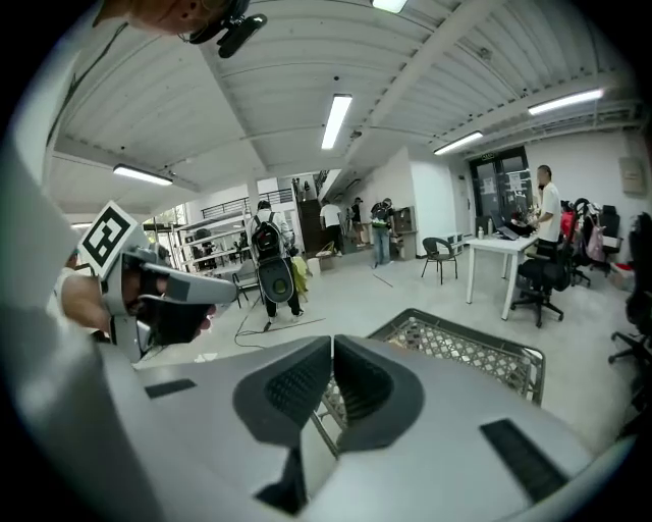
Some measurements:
How far back from the lens is pixel (454, 186)? I need it in metres. Answer: 3.23 meters
Distance between pixel (391, 233) and pixel (364, 160) please
I need it in metres. Answer: 2.17 meters
What distance is pixel (391, 233) from the camera at? I need it in metres. Answer: 3.69 meters
